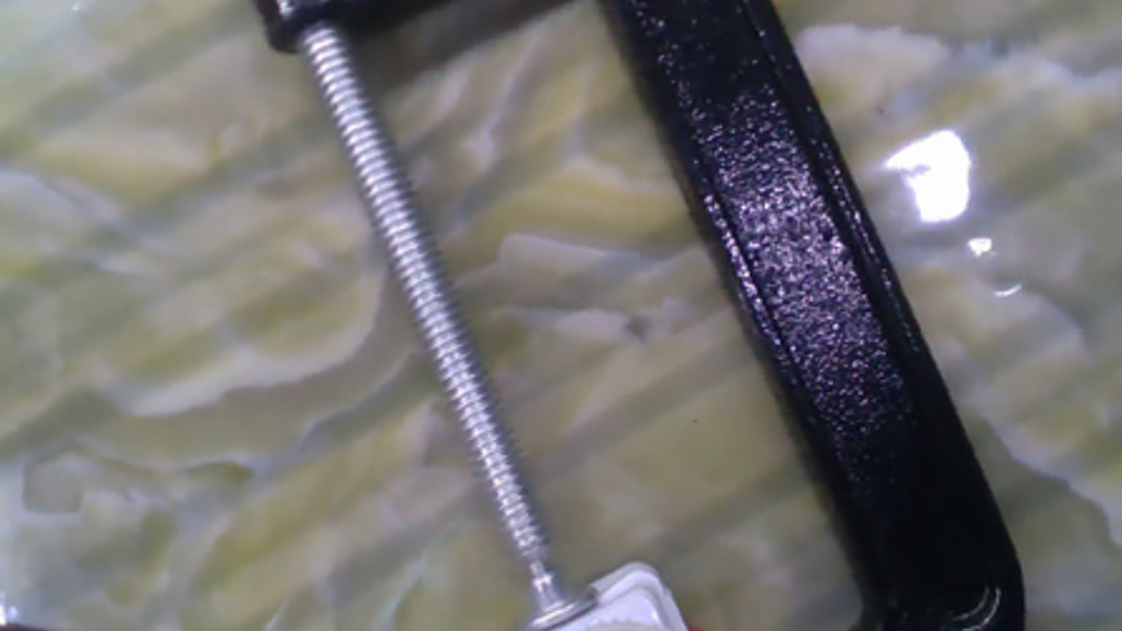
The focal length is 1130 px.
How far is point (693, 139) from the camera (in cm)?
32.3
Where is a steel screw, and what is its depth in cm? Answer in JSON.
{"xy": [328, 54], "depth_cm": 31.4}
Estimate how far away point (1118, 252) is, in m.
0.342
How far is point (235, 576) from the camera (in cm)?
33.0
